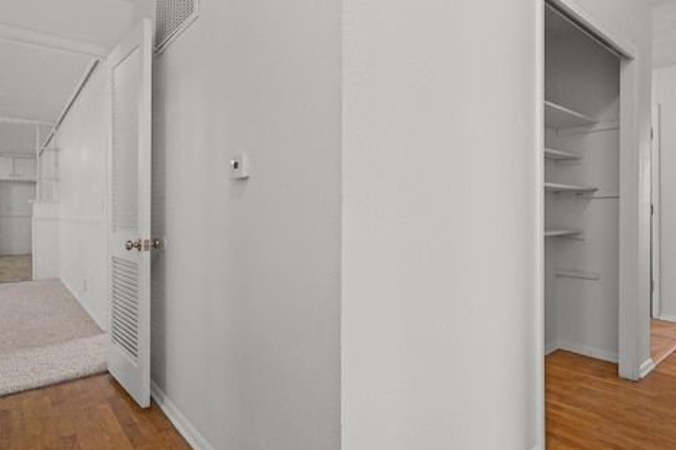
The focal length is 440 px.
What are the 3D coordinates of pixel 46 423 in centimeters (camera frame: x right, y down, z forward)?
(-150, 103, 246)

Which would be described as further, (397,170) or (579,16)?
(579,16)

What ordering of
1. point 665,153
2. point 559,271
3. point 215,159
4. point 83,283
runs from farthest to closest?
point 83,283, point 665,153, point 559,271, point 215,159

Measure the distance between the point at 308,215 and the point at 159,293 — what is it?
164cm

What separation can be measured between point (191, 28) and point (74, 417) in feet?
6.95

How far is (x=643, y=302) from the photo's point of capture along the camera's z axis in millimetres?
2751

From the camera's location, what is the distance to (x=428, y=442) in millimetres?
1438

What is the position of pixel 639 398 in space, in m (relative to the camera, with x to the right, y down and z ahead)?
(1.75, 1.01, 2.47)

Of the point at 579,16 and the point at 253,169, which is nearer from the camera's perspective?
the point at 253,169

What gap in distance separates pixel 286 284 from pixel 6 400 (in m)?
2.33

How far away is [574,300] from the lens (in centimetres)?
328

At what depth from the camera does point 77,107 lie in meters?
5.61

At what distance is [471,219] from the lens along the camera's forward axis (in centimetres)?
157

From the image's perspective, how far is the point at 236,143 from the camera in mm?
1764

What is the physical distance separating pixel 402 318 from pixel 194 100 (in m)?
1.48

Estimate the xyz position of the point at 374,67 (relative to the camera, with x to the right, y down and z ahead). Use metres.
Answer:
(0.11, -0.46, 1.27)

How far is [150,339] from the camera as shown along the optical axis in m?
2.70

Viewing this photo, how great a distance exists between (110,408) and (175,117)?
5.38ft

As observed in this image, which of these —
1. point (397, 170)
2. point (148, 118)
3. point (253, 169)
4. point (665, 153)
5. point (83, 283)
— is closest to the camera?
point (397, 170)

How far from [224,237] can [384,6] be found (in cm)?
109

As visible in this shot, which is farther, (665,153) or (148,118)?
(665,153)

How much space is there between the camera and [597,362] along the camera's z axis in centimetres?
306

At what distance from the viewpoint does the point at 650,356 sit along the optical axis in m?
3.08
